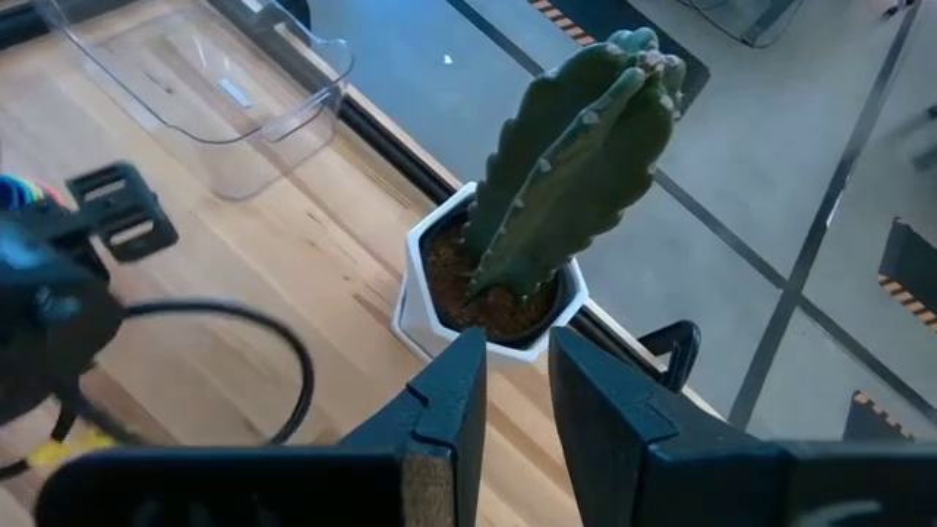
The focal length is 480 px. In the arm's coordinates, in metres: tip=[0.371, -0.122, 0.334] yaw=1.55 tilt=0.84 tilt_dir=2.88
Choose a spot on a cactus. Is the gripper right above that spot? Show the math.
Cactus: pixel (583, 139)
Where the gripper would land: (384, 453)
Error right in the picture ≈ 0.036 m
Error up in the picture ≈ 0.089 m
Picture right, in the arm's axes = (cos(yaw), sin(yaw)) = (cos(1.55), sin(1.55)) = (0.021, 1.000)
Picture up, in the arm's axes = (-sin(yaw), cos(yaw)) = (-1.000, 0.021)
Move = error right * picture right + error up * picture up = 0.036 * (0.021, 1.000) + 0.089 * (-1.000, 0.021) = (-0.088, 0.038) m
Target = tip + move = (0.371, -0.122) + (-0.088, 0.038) = (0.283, -0.084) m
Distance to move = sqrt((-0.088)^2 + 0.038^2) = 0.096 m
Lined up (within 0.02 m)? 0.096 >= 0.02, so no
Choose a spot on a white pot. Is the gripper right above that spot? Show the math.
White pot: pixel (428, 335)
Where the gripper would land: (384, 453)
Error right in the picture ≈ 0.015 m
Error up in the picture ≈ 0.074 m
Picture right, in the arm's axes = (cos(yaw), sin(yaw)) = (cos(1.55), sin(1.55)) = (0.021, 1.000)
Picture up, in the arm's axes = (-sin(yaw), cos(yaw)) = (-1.000, 0.021)
Move = error right * picture right + error up * picture up = 0.015 * (0.021, 1.000) + 0.074 * (-1.000, 0.021) = (-0.074, 0.017) m
Target = tip + move = (0.371, -0.122) + (-0.074, 0.017) = (0.297, -0.105) m
Distance to move = sqrt((-0.074)^2 + 0.017^2) = 0.076 m
Lined up (within 0.02 m)? 0.076 >= 0.02, so no
